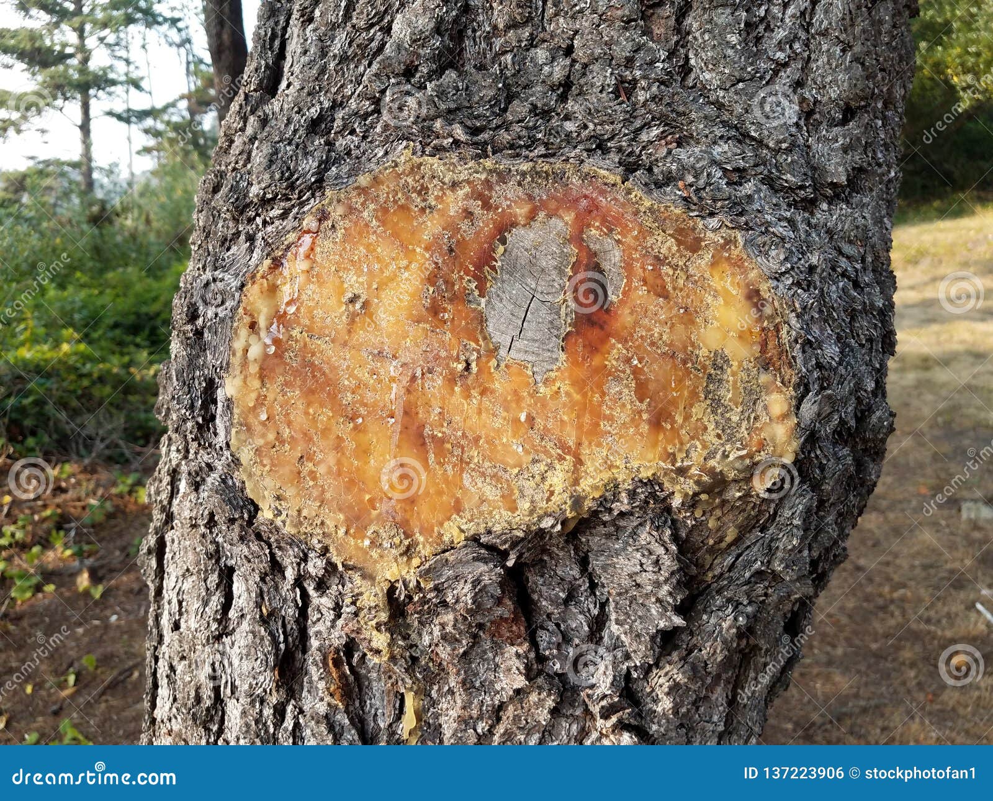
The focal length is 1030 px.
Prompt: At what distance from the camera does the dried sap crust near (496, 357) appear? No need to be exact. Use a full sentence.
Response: The distance from the camera to the dried sap crust near (496, 357) is 50 cm.

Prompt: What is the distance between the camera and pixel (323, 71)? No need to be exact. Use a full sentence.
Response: The estimated depth of pixel (323, 71) from the camera is 52 cm.

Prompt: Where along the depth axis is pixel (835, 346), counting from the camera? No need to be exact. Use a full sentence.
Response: The z-distance from the camera to pixel (835, 346) is 50 cm.

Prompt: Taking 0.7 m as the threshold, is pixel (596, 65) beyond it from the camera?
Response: nope

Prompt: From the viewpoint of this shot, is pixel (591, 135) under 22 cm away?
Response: nope

